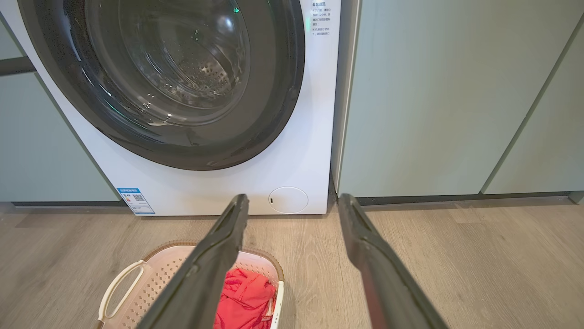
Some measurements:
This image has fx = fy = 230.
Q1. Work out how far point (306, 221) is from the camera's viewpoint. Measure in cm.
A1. ~68.4 cm

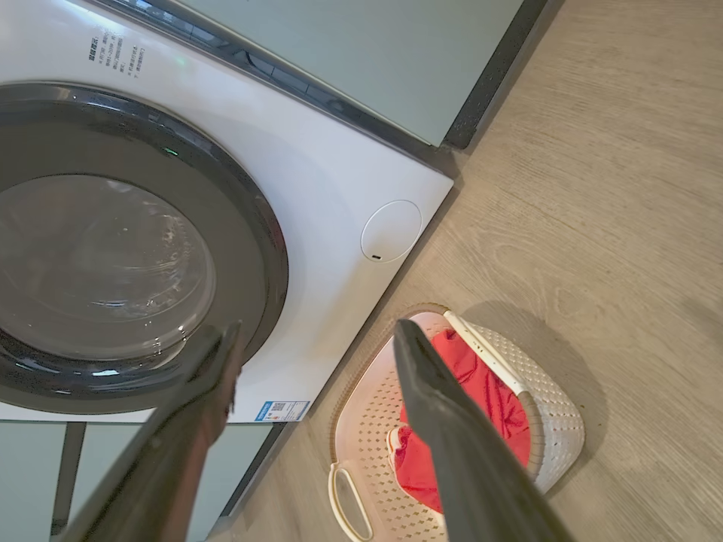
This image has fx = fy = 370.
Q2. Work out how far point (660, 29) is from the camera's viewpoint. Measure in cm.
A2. ~45.4 cm

